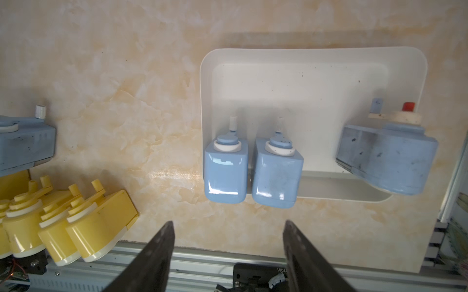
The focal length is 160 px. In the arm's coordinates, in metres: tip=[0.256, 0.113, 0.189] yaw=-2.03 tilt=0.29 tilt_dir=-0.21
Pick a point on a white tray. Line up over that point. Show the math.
White tray: pixel (317, 87)
Where the gripper would land: (236, 170)
Gap right in the picture ≈ 0.115 m
Gap up in the picture ≈ 0.096 m
Picture right, in the arm's axes = (cos(yaw), sin(yaw)) = (cos(-2.03), sin(-2.03)) = (-0.443, -0.896)
Picture up, in the arm's axes = (-sin(yaw), cos(yaw)) = (0.896, -0.443)
Move = gap right * picture right + gap up * picture up = 0.115 * (-0.443, -0.896) + 0.096 * (0.896, -0.443) = (0.035, -0.146) m
Target = tip + move = (0.256, 0.113) + (0.035, -0.146) = (0.291, -0.033) m
Length of the move = sqrt(0.035^2 + (-0.146)^2) = 0.150 m
Lined up already (within 0.02 m)? 0.150 >= 0.02, so no
